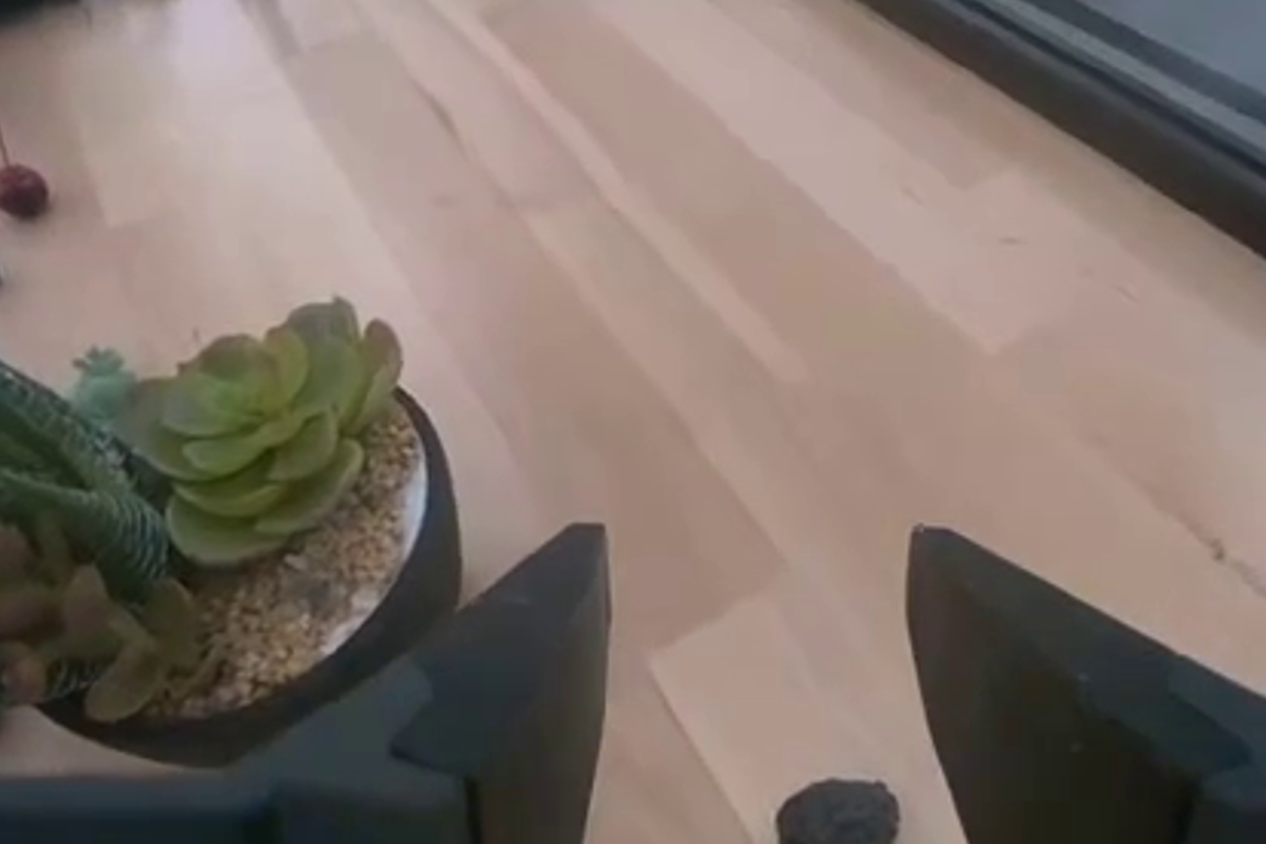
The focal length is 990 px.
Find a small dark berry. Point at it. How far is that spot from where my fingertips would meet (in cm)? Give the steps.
Where the fingertips would meet: at (771, 591), depth ≈ 10.9 cm
Small dark berry: at (839, 833), depth ≈ 21.0 cm
Ahead = object depth − fingertip depth = 21.0 − 10.9 = 10.1 cm
Right of the fingertips ≈ 2.4 cm
Down from the fingertips ≈ 6.9 cm
Straight-line distance = √(ahead² + right² + down²) = √(10.1² + 2.4² + 6.9²) = 12.5 cm
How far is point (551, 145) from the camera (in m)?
0.406
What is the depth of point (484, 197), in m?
0.388
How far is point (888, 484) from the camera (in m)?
0.282
